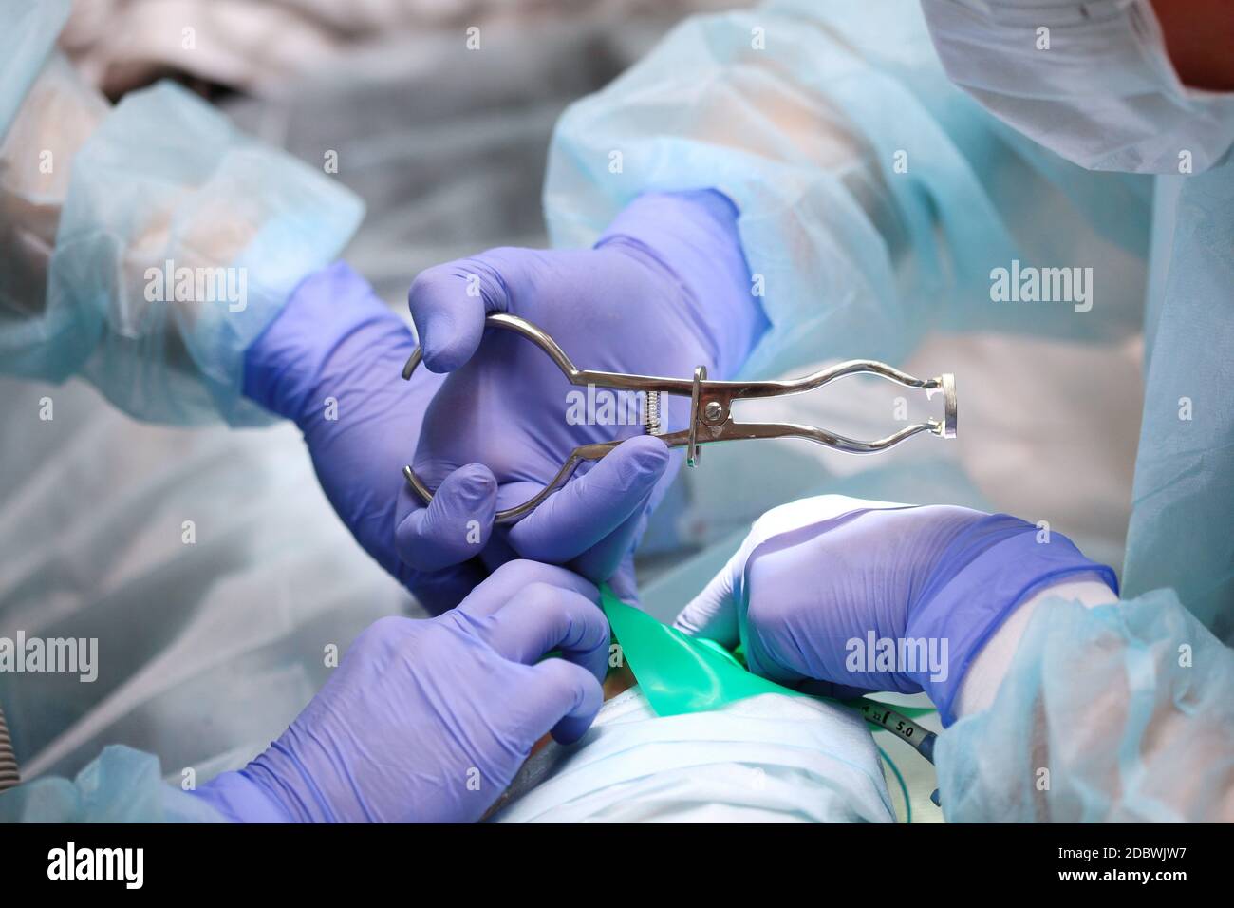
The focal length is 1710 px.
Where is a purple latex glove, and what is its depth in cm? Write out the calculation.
Pixel: (876, 592)
Endpoints: (680, 614), (1110, 570)
Span in pixels = √((1110 − 680)² + (614 − 570)²) = 432 px
Actual span ≈ 13.5 cm
Depth = focal length × actual span / span in pixels = 1710 × 13.5 / 432 = 53.4 cm
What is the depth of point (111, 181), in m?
0.654
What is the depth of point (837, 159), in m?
0.676
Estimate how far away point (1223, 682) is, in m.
0.482
